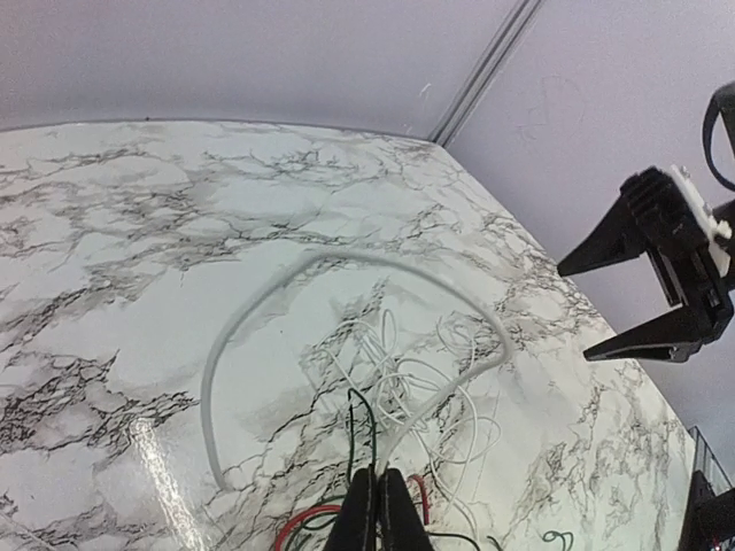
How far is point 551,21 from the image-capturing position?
53.1 centimetres

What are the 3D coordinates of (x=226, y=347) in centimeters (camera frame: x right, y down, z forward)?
(-9.4, 4.0, 23.1)

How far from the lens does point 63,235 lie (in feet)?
0.712

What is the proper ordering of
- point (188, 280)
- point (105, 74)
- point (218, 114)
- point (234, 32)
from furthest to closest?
point (218, 114), point (234, 32), point (105, 74), point (188, 280)

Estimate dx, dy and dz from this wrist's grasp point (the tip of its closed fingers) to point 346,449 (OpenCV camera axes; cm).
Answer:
(-1.8, 4.8, 12.8)

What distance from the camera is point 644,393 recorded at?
0.443 m

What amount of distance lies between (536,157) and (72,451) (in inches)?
28.38

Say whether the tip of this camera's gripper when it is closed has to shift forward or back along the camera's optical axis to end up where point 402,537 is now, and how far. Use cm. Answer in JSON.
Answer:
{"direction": "back", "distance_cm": 3.2}

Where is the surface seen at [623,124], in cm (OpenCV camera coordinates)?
(39.9, -25.5, 50.0)

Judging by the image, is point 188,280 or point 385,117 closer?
point 188,280

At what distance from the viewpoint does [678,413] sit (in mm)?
500

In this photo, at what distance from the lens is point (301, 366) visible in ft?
0.813

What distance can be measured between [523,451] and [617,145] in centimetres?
50.9

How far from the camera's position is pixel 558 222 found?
61.9 cm

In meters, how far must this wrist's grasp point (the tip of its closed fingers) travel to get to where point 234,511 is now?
0.121

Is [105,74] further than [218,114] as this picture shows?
No

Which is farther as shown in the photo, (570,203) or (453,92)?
(453,92)

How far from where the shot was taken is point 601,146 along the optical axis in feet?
1.757

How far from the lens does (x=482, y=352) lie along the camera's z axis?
1.119ft

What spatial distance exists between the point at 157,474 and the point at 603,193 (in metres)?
0.671

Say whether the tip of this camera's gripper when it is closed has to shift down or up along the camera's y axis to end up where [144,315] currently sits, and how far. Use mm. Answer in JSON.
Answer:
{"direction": "up", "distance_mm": 33}

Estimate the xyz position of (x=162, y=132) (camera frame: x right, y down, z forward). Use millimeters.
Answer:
(-223, -159, 346)

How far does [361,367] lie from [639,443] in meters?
0.359

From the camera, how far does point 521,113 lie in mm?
624

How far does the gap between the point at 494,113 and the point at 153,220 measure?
624 mm

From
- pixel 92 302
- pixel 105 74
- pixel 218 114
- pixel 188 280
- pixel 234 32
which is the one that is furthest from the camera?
pixel 218 114

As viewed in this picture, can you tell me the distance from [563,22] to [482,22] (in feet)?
0.486
